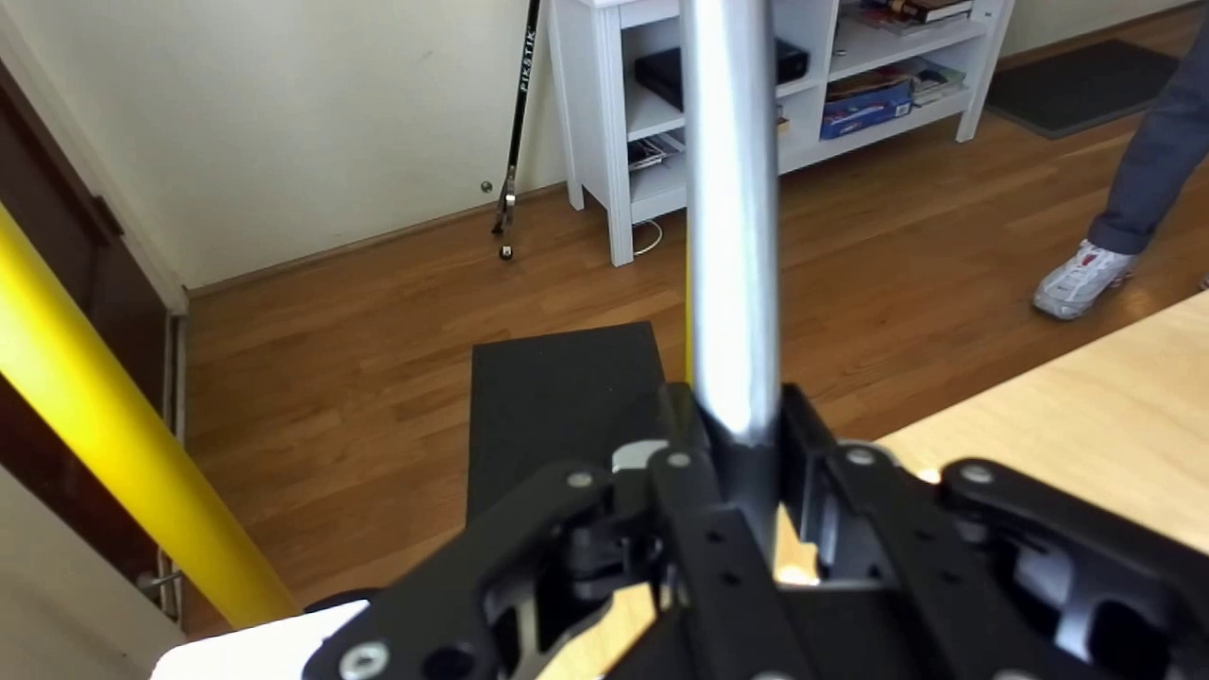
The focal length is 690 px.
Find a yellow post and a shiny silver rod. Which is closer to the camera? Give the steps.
Yellow post: at (60, 366), depth ≈ 50.2 cm
Shiny silver rod: at (720, 228), depth ≈ 14.7 cm
Comparison: 14.7 < 50.2
Closer to the camera: shiny silver rod
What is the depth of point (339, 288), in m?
1.774
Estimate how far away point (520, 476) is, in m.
1.281
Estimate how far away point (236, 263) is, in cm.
178.0
